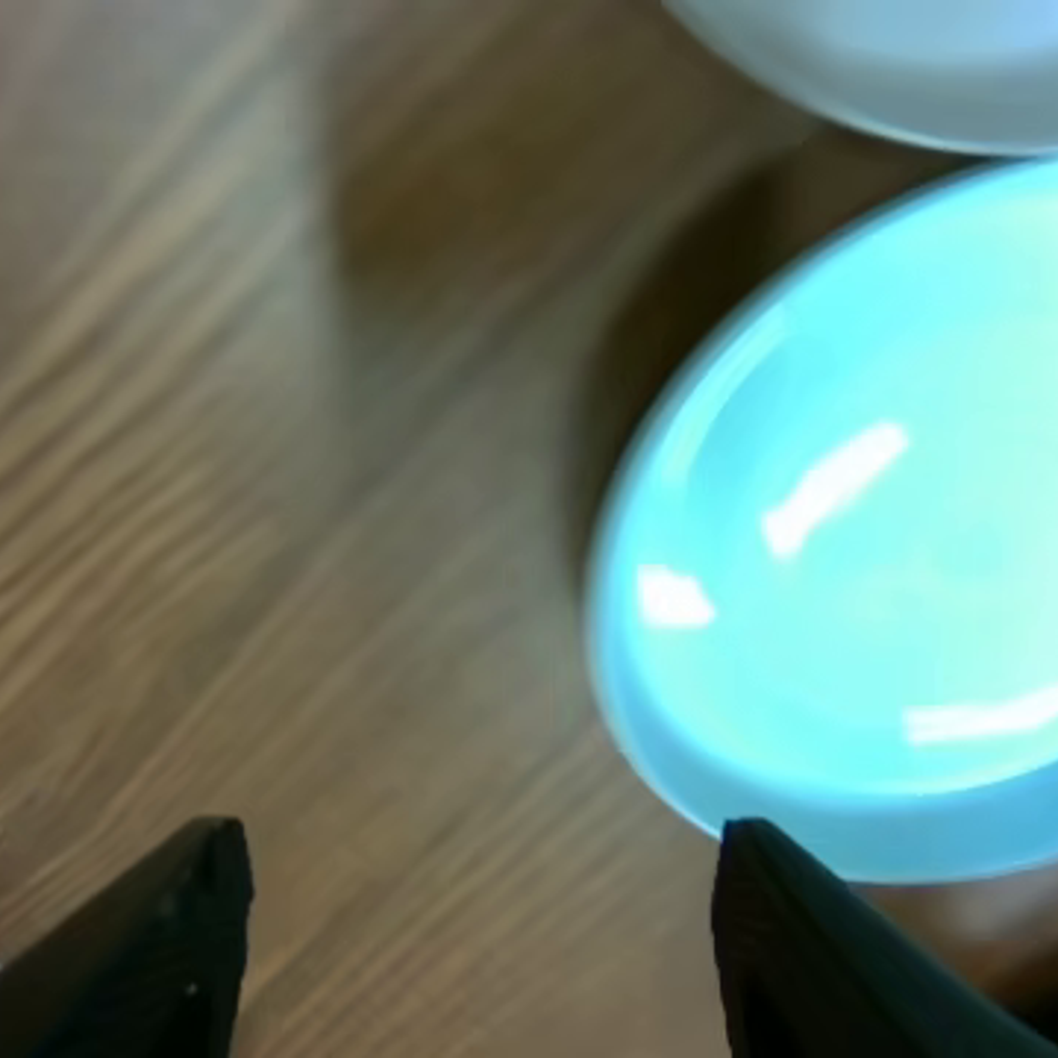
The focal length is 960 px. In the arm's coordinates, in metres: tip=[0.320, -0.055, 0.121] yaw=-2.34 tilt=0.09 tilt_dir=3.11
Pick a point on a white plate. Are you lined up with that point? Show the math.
White plate: pixel (1006, 539)
Going straight down, the gripper lands at: (430, 405)
Gap right in the picture ~ 0.138 m
Gap up in the picture ~ -0.036 m
Picture right, in the arm's axes = (cos(yaw), sin(yaw)) = (cos(-2.34), sin(-2.34)) = (-0.696, -0.718)
Picture up, in the arm's axes = (-sin(yaw), cos(yaw)) = (0.718, -0.696)
Move = gap right * picture right + gap up * picture up = 0.138 * (-0.696, -0.718) + (-0.036) * (0.718, -0.696) = (-0.122, -0.074) m
Target = tip + move = (0.320, -0.055) + (-0.122, -0.074) = (0.198, -0.129) m
Length of the move = sqrt((-0.122)**2 + (-0.074)**2) = 0.143 m
Lined up (within 0.02 m)? 0.143 >= 0.02, so no
